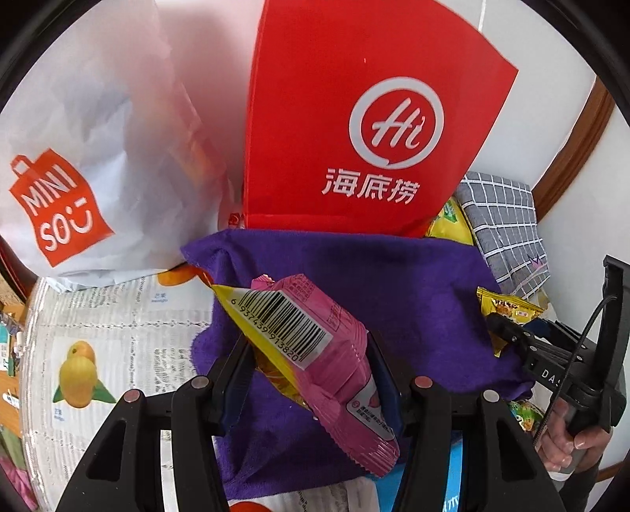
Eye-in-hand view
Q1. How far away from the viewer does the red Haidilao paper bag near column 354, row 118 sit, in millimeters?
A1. about 144 millimeters

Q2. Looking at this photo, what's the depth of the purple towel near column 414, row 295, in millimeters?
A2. about 248 millimeters

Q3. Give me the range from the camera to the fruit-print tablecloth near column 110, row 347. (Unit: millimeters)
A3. about 151 millimeters

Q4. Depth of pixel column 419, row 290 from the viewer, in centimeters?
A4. about 25.4 centimeters

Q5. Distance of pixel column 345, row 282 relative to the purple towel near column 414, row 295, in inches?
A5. about 3.2 inches

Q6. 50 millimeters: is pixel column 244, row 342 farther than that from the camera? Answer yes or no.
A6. yes

